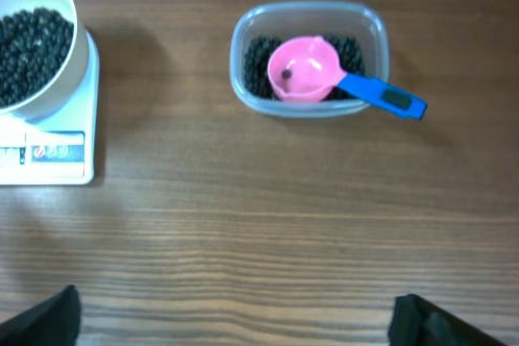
### Please estimate how far the blue taped handle at (367, 88) lies from the bowl at (287, 20).
~11.8cm

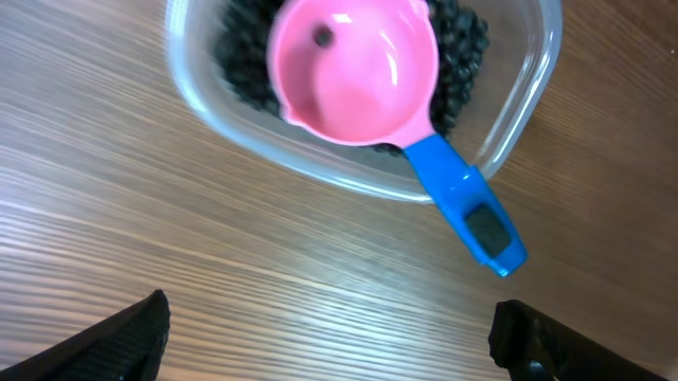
### Please estimate how far the scoop at (352, 59) lies from the bowl at (366, 170).
~5.8cm

